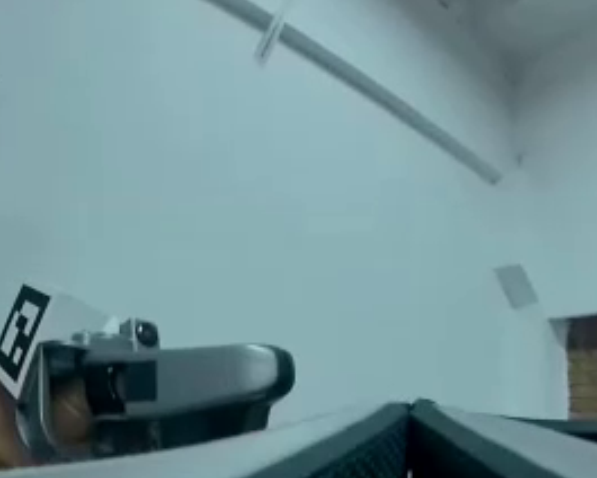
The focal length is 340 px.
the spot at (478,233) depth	141.4 cm.
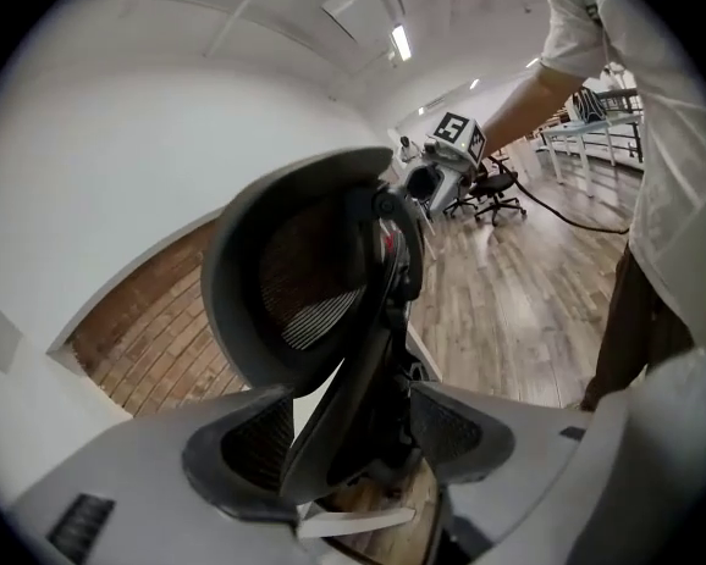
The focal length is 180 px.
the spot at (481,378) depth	83.0 cm.
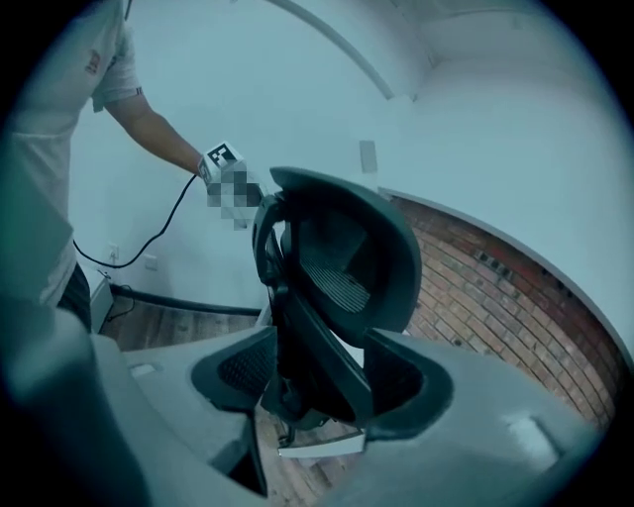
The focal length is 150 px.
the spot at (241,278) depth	106.0 cm.
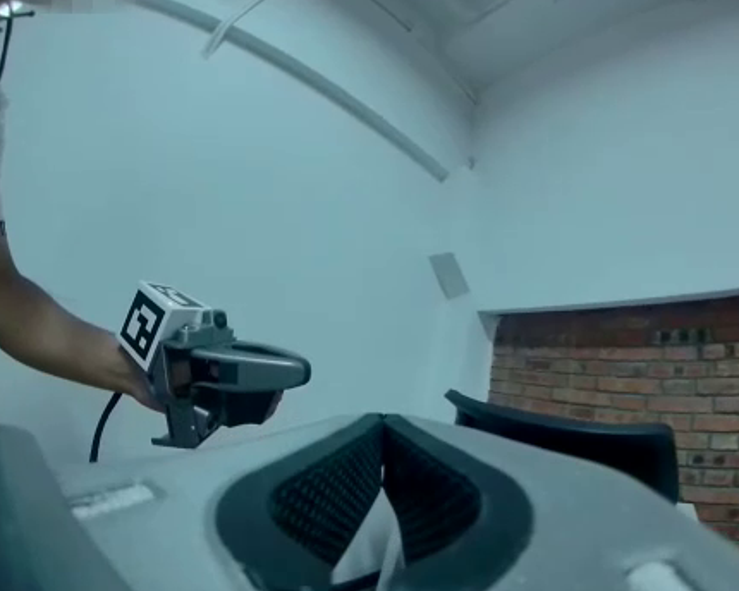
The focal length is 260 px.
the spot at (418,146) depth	119.2 cm.
